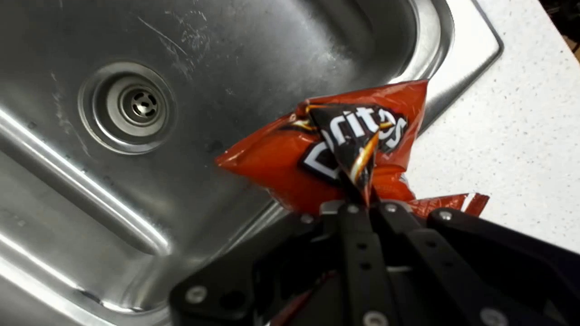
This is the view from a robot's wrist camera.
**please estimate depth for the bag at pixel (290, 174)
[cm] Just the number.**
15.6

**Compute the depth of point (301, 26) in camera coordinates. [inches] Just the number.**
15.5

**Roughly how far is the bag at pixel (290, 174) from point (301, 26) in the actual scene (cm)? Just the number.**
28.8

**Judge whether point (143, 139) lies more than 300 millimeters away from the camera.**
yes

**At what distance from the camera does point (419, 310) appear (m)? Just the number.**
0.080

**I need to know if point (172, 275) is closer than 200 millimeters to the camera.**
no

